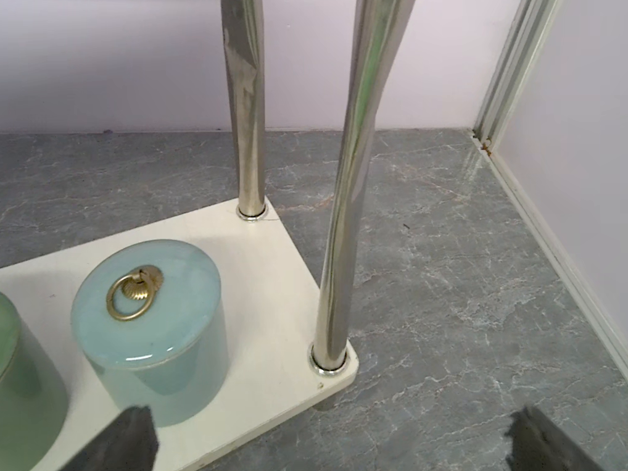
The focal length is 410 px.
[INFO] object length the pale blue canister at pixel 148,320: 10.9 centimeters
